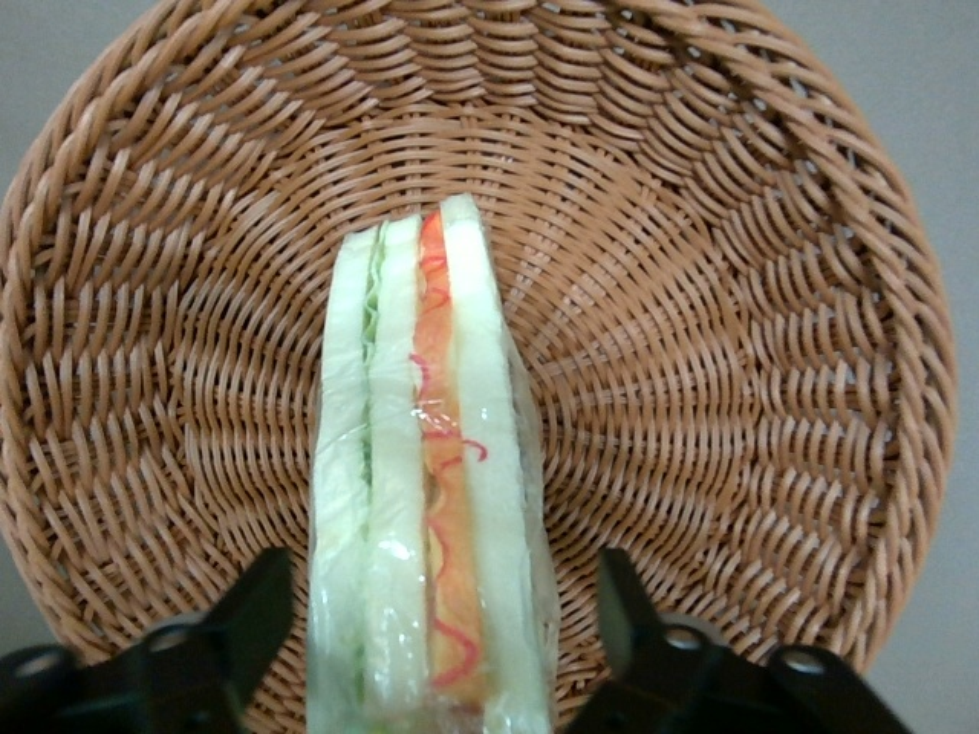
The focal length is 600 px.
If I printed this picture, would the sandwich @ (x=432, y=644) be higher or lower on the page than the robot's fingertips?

Lower

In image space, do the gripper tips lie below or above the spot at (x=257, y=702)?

Above

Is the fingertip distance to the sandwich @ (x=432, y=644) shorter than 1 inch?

No

